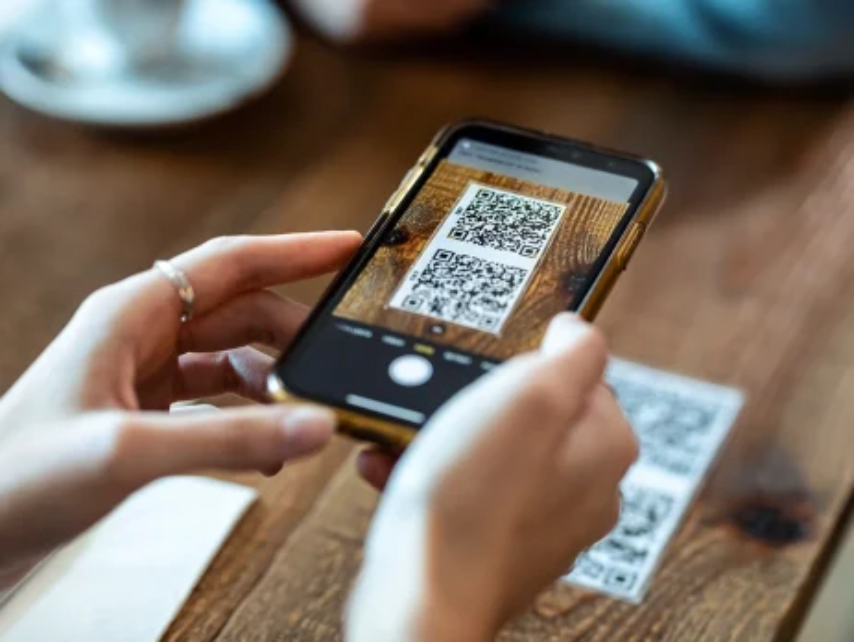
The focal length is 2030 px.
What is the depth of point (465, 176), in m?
0.698
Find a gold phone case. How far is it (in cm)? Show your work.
Location: (585, 309)
Edges: (279, 401), (652, 161)
Size in pixels = √((652 - 279)² + (401 - 161)²) = 444 px
True size ≈ 13.9 cm
Depth = focal length × true size / size in pixels = 2030 × 13.9 / 444 = 63.6 cm
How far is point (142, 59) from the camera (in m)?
0.963
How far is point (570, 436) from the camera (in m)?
0.593
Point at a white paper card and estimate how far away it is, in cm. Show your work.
Location: (657, 473)
Edges: (615, 596), (690, 379)
Size in pixels = √((690 - 615)² + (596 - 379)²) = 230 px
True size ≈ 8.4 cm
Depth = focal length × true size / size in pixels = 2030 × 8.4 / 230 = 74.1 cm
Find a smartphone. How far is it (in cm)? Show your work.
Location: (467, 272)
Edges: (279, 401), (626, 154)
Size in pixels = √((626 - 279)² + (401 - 154)²) = 426 px
True size ≈ 13.7 cm
Depth = focal length × true size / size in pixels = 2030 × 13.7 / 426 = 65.3 cm
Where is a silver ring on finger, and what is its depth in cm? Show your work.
Location: (179, 286)
Edges: (165, 261), (190, 318)
Size in pixels = √((190 - 165)² + (318 - 261)²) = 62 px
True size ≈ 2.0 cm
Depth = focal length × true size / size in pixels = 2030 × 2.0 / 62 = 65.5 cm
